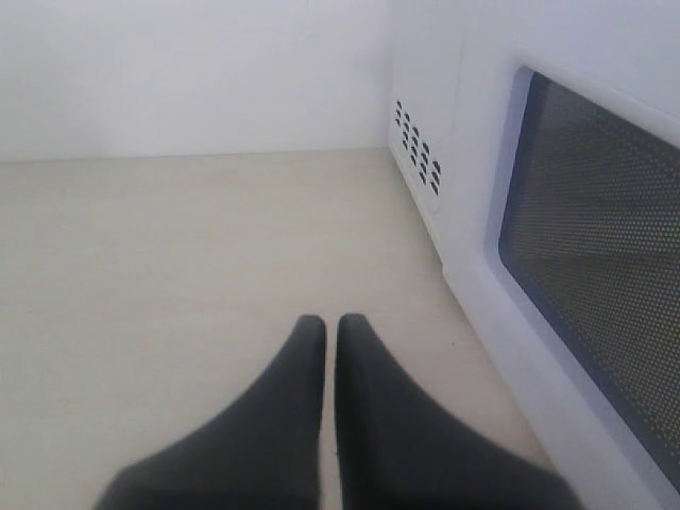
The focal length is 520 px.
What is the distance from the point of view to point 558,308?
0.920 feet

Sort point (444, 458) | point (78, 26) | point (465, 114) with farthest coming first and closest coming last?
point (78, 26)
point (465, 114)
point (444, 458)

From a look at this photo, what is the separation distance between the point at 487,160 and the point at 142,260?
0.316 metres

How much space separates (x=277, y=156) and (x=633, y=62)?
517 millimetres

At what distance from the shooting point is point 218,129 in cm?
65.0

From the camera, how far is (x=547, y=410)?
290mm

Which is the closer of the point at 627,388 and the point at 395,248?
the point at 627,388

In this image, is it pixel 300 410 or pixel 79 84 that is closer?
pixel 300 410

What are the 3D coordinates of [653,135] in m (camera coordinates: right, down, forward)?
(0.118, -0.036, 0.197)

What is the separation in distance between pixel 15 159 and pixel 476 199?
0.567 metres

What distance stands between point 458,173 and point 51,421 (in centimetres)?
32.5

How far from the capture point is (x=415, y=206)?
560 millimetres

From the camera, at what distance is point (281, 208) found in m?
0.559

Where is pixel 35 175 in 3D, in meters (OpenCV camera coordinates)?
(-0.361, -0.066, 0.631)

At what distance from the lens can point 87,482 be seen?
0.980 feet

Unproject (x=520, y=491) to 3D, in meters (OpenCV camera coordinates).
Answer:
(0.018, 0.026, 0.053)

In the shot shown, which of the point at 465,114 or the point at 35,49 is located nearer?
the point at 465,114

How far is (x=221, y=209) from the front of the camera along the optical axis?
55.8 centimetres

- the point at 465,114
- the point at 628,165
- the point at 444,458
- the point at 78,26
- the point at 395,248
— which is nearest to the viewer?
the point at 444,458

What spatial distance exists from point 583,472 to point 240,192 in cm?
43.8

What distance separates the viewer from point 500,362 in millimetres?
349

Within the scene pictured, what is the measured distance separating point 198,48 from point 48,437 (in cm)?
42.8

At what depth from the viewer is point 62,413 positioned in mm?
339
